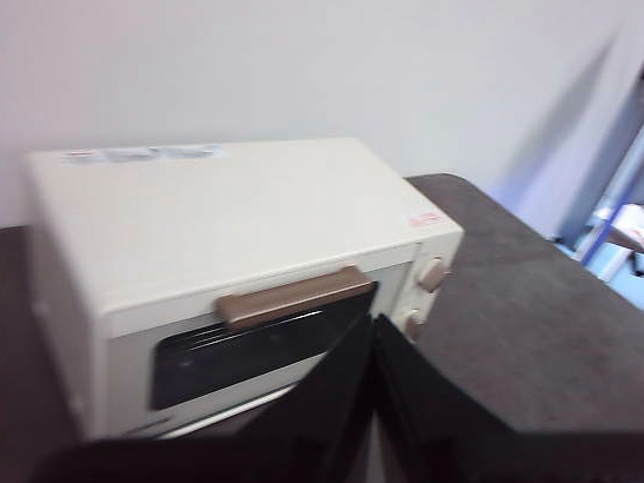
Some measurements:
Operator: In 3D, how far are the fingertips from the beige handle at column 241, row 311?
Robot: 11.4 inches
